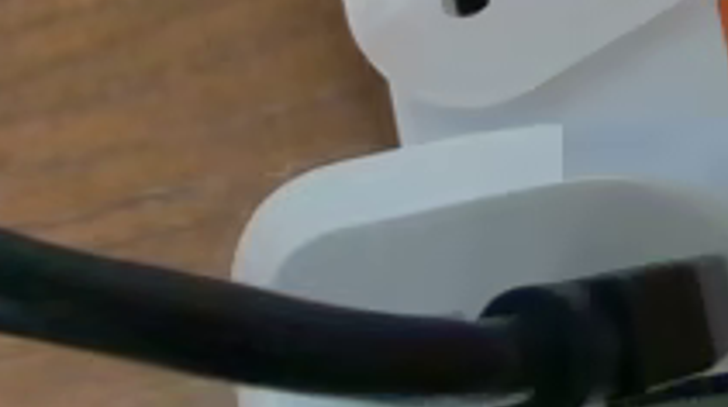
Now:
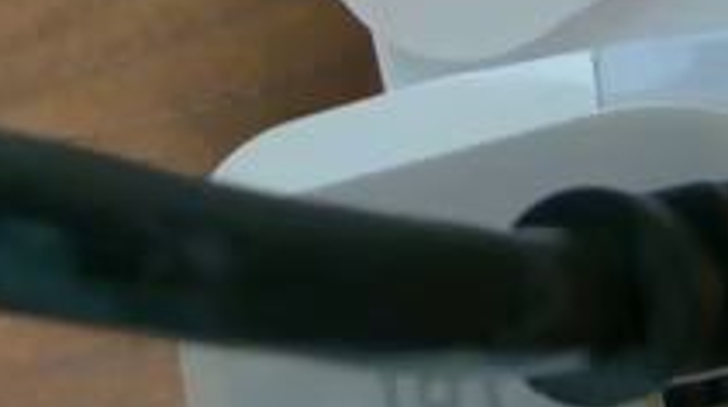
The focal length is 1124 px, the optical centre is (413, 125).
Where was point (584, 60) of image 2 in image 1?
[556, 133]
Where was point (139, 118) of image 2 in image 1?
[182, 130]
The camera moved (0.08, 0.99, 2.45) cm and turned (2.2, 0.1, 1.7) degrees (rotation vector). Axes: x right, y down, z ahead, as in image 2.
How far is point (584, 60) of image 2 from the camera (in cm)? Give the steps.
In image 1: (556, 133)
Lens distortion: small
Corrected for the turn = (556, 133) rotated by (-2.2, -0.1, -1.7) degrees = (555, 172)
Shift in y = 172 - 60 = 112 px
Pixels from centre = 172 - 125 = 47 px
Depth = (focal length * move down - pixels from centre * move ahead) / shift = (1124 * 0.99 - 47 * 2.45) / 112 = (1112.76 - 115.15) / 112 = 997.61 / 112 = 8.9 cm
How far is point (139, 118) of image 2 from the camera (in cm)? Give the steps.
In image 1: (182, 130)
Lens distortion: small
Corrected for the turn = (182, 130) rotated by (-2.2, -0.1, -1.7) degrees = (181, 180)
Shift in y = 180 - 118 = 62 px
Pixels from centre = 180 - 125 = 55 px
Depth = (focal length * move down - pixels from centre * move ahead) / shift = (1124 * 0.99 - 55 * 2.45) / 62 = (1112.76 - 134.75) / 62 = 978.01 / 62 = 15.8 cm
